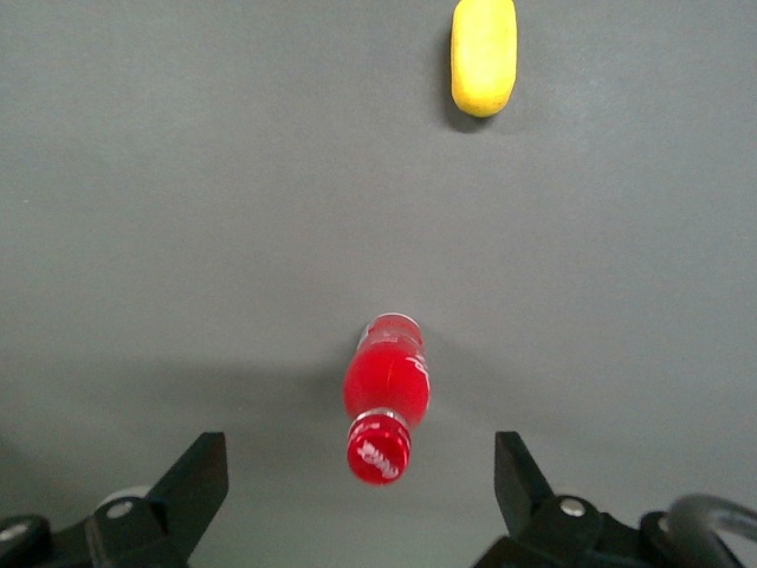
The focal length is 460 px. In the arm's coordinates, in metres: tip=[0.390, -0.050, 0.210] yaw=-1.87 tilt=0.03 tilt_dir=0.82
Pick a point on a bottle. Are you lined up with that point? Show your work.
Bottle: pixel (387, 389)
Going straight down, the gripper lands at: (373, 354)
Error right in the picture ≈ 0.008 m
Error up in the picture ≈ -0.010 m
Picture right, in the arm's axes = (cos(yaw), sin(yaw)) = (cos(-1.87), sin(-1.87)) = (-0.295, -0.956)
Picture up, in the arm's axes = (-sin(yaw), cos(yaw)) = (0.956, -0.295)
Move = error right · picture right + error up · picture up = 0.008 · (-0.295, -0.956) + (-0.010) · (0.956, -0.295) = (-0.012, -0.005) m
Goal = tip + move = (0.390, -0.050) + (-0.012, -0.005) = (0.378, -0.055) m
Distance to move = √((-0.012)² + (-0.005)²) = 0.013 m
Lined up (within 0.02 m)? 0.013 < 0.02, so yes
